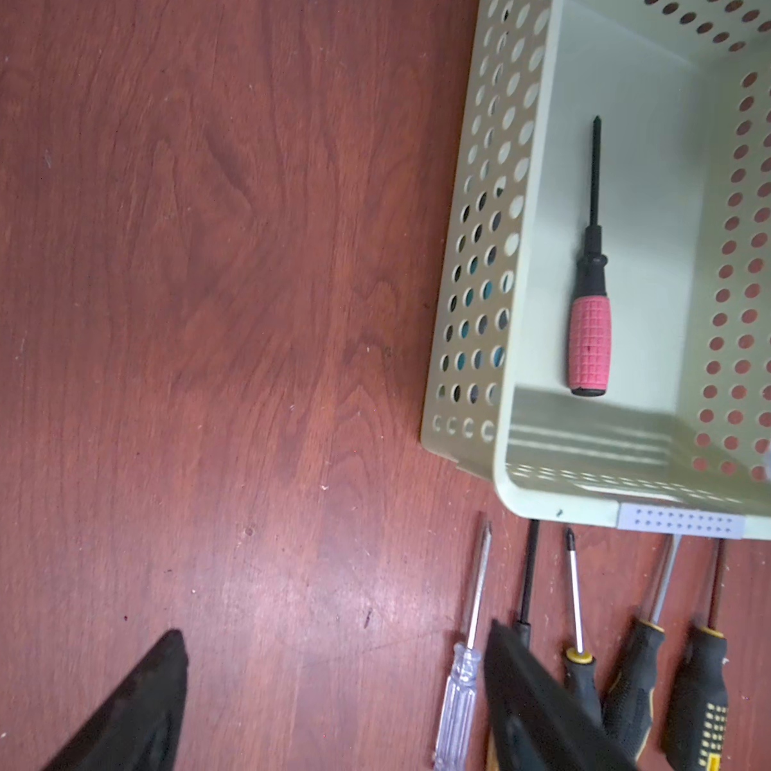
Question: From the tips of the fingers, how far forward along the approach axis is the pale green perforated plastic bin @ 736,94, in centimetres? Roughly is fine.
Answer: 28 cm from the fingertips.

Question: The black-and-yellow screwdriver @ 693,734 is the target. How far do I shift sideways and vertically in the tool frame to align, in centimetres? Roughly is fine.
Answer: Aligning the claw with the black-and-yellow screwdriver @ 693,734 in the tool frame takes 23 cm to the right and 23 cm down.

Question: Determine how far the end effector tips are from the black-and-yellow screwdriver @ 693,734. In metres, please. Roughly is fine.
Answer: It's 0.34 m.

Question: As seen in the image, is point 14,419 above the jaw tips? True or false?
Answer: True.

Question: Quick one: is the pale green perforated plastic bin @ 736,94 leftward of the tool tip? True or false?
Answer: False

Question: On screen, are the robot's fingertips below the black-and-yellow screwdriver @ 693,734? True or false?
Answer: False.

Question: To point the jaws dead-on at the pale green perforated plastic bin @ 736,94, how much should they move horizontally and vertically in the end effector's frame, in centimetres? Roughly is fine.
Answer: The gripper should go 26 cm to the right and 12 cm up.

